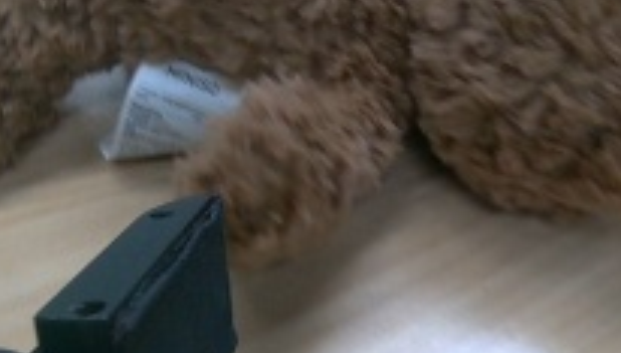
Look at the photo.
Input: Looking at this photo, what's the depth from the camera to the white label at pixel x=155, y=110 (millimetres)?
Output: 235
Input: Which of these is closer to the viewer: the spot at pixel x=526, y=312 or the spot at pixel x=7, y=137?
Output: spot at pixel x=526, y=312
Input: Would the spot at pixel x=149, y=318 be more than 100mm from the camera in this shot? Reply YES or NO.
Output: NO
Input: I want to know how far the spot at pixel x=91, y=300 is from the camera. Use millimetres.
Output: 79
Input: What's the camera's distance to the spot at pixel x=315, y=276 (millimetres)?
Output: 224
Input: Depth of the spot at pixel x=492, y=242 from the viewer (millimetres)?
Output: 232
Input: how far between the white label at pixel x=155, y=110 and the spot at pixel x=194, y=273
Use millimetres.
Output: 148
